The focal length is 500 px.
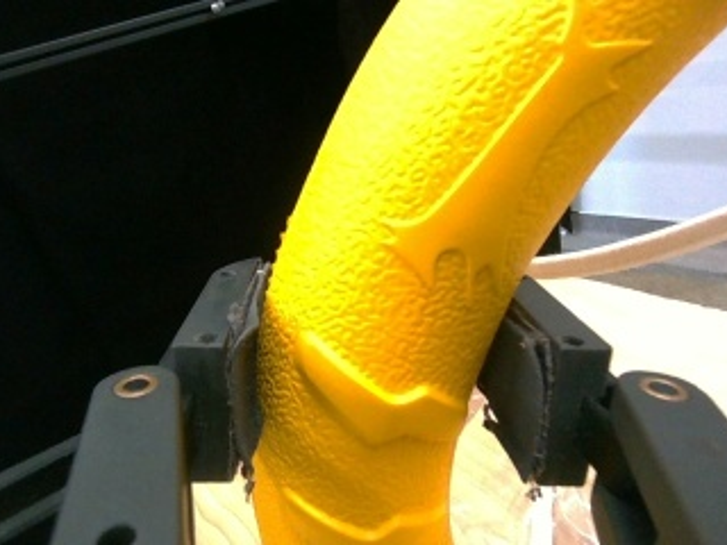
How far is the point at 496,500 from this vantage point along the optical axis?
30.0 cm

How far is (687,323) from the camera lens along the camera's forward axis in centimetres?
39.4

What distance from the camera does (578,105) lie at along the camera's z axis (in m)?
0.064

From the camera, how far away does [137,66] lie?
1.007 metres

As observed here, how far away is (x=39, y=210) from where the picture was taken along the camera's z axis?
975mm

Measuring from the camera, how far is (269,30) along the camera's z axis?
3.796ft

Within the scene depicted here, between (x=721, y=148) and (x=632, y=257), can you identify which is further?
(x=721, y=148)

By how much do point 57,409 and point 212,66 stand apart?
2.849ft

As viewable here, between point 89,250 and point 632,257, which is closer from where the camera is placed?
point 632,257

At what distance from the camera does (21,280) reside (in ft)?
3.232

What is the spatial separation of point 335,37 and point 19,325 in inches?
40.49

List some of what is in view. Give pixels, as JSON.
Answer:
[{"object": "white cord", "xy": [689, 235]}, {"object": "textured yellow ring", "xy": [437, 228]}]

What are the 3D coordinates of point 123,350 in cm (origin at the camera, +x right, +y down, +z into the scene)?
(-58.0, 19.0, 115.1)

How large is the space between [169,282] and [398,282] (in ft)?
3.956

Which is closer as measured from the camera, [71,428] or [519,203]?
[519,203]

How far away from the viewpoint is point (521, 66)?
0.203 feet

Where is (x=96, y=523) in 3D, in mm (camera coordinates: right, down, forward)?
(-27, 25, 47)

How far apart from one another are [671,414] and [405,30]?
0.201 ft
